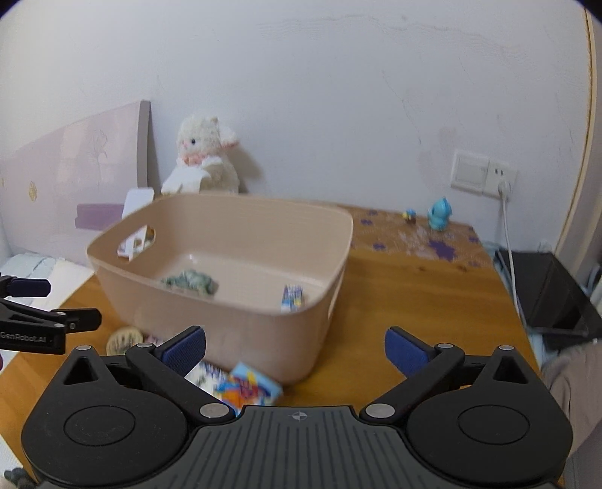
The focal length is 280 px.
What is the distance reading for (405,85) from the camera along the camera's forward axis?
1.597 ft

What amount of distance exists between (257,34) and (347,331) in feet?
2.115

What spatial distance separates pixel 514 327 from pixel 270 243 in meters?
0.400

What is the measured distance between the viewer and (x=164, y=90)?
1.927 ft

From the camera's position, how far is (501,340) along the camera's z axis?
0.313m

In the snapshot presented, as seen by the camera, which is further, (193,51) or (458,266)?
(193,51)

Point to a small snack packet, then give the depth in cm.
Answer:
[291,297], 35.5 cm

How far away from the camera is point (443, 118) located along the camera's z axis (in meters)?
0.503

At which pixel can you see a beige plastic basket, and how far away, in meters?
(240, 324), 0.212 meters

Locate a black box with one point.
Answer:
(545, 289)

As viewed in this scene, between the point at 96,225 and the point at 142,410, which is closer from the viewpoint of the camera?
the point at 142,410

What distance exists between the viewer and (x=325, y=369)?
11.66 inches

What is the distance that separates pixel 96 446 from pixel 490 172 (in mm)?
741

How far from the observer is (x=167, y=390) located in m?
0.063

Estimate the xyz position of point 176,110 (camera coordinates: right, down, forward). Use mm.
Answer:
(-335, -413, 618)

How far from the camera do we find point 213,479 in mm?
36

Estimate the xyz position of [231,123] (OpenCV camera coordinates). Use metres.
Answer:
(-0.172, -0.347, 0.618)

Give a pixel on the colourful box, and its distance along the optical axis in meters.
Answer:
[248,388], 0.231 meters

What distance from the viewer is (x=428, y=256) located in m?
0.490

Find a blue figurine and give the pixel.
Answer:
(438,214)

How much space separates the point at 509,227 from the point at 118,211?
110.8cm

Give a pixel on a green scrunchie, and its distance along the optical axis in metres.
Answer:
[190, 282], 0.381 metres

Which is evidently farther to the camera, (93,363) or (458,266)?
(458,266)
